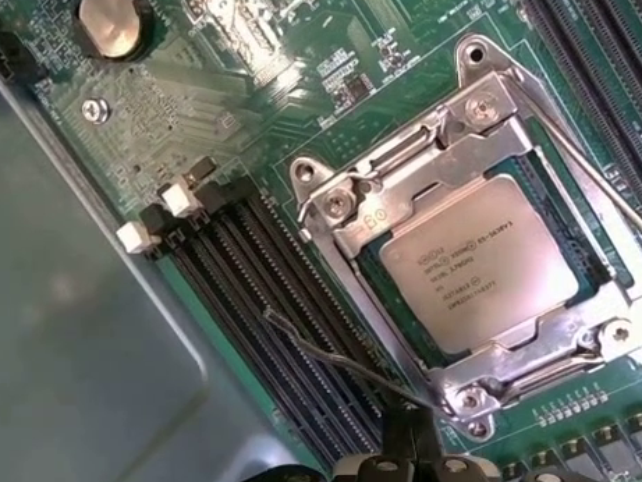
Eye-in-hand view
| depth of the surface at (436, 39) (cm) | 14 |
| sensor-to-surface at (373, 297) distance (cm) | 16 |
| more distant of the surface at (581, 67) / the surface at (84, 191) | surface at (84, 191) |
